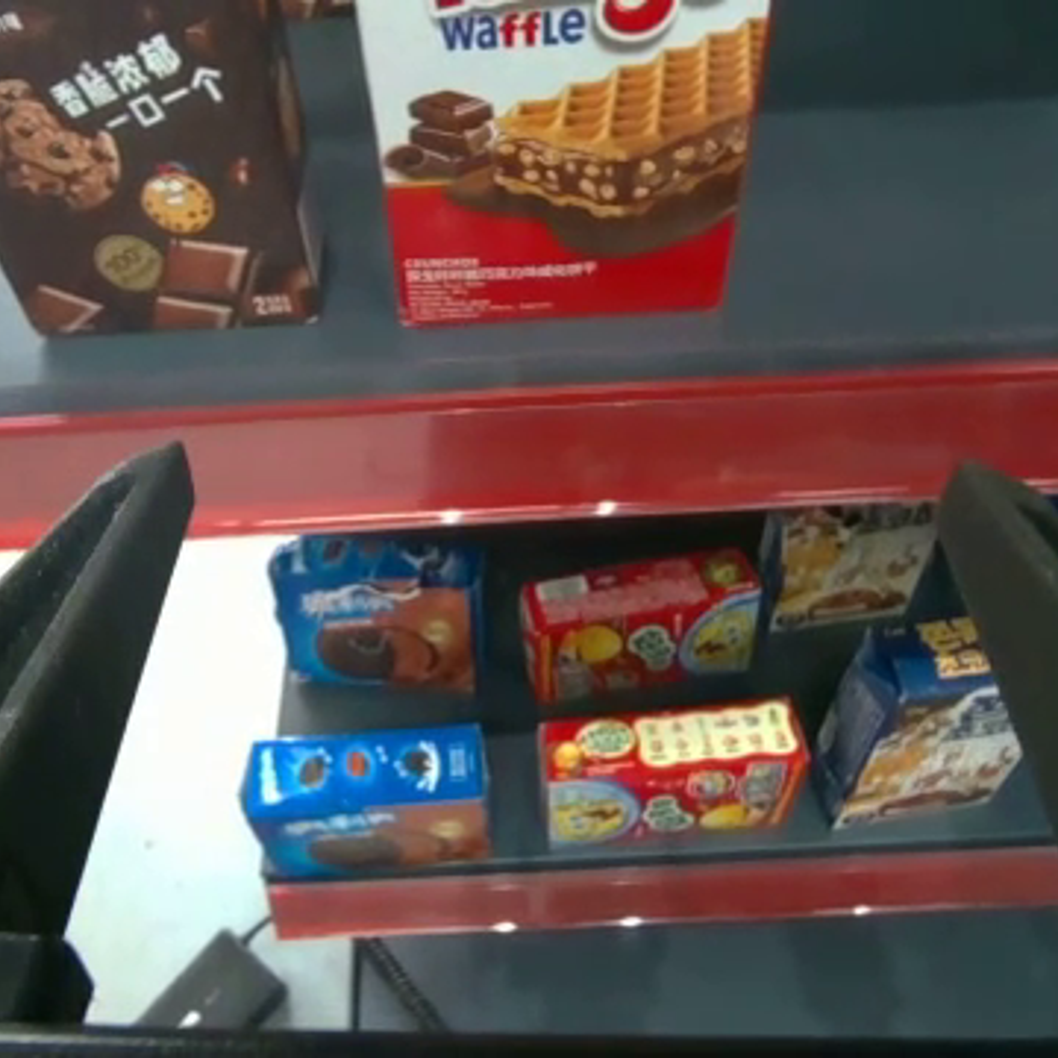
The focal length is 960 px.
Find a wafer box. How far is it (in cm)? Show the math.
Pixel: (562, 107)
Edges: (380, 163), (745, 163)
Size in the image = 745 - 380 = 365 px
True size ≈ 9.4 cm
Depth = focal length · true size / size in the image = 960 · 9.4 / 365 = 24.7 cm
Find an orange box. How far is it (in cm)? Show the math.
Pixel: (653, 774)
Edges: (546, 786), (806, 758)
Size in the image = √((806 - 546)² + (786 - 758)²) = 262 px
True size ≈ 14.6 cm
Depth = focal length · true size / size in the image = 960 · 14.6 / 262 = 53.5 cm
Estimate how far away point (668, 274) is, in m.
0.273
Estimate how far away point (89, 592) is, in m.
0.098
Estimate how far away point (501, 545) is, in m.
0.653
